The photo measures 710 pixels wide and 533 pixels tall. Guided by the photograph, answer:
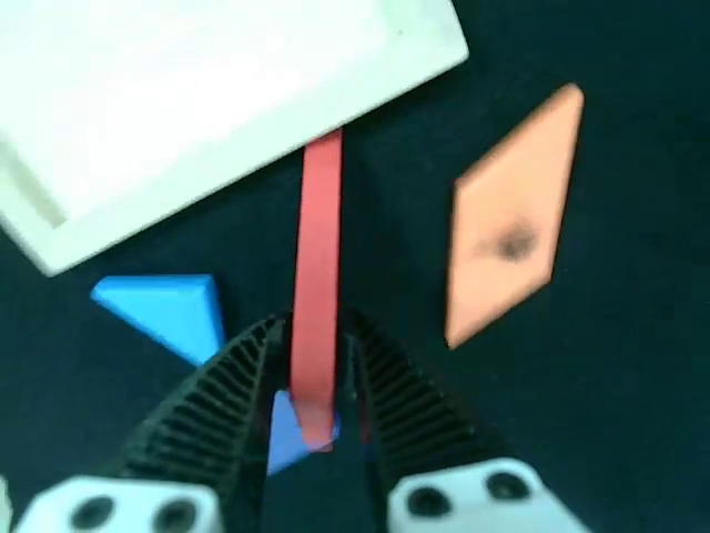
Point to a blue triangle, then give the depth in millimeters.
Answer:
(165, 311), 156 millimeters

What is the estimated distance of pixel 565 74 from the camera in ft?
0.42

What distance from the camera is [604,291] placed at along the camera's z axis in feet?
0.53

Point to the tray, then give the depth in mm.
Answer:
[421,61], 122 mm

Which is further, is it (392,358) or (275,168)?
(275,168)

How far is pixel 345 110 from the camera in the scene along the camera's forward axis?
0.422 feet

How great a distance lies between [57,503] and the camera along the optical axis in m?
0.07

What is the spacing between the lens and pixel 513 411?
18.5 cm

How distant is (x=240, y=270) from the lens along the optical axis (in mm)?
157

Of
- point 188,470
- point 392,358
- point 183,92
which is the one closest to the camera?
point 188,470

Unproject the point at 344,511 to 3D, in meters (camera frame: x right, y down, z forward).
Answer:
(-0.002, 0.106, 0.212)

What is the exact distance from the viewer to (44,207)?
0.14 m

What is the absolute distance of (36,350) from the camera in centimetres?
17.3

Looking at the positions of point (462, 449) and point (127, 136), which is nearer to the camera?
point (462, 449)

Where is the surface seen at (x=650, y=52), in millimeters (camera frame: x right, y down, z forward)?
(75, -51, 126)

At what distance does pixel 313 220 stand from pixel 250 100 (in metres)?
0.04

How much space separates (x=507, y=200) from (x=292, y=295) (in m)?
0.07

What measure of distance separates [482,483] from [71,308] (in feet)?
0.47

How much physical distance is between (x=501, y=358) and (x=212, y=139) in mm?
117

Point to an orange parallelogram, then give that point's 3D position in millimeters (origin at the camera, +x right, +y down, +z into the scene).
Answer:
[511,228], at (46, -9, 141)
